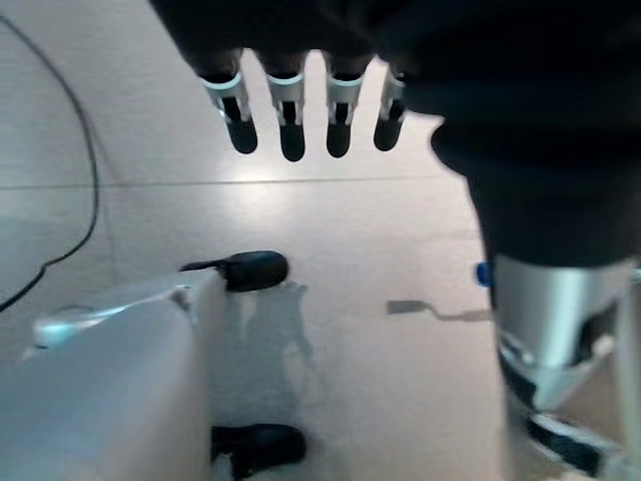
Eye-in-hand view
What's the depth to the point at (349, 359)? Roughly 23.2 in.
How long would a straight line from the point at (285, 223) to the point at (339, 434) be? My estimate is 15.7 in.
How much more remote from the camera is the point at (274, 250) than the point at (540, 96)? That's about 20.6 in.
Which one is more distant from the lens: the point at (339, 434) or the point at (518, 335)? It's the point at (339, 434).
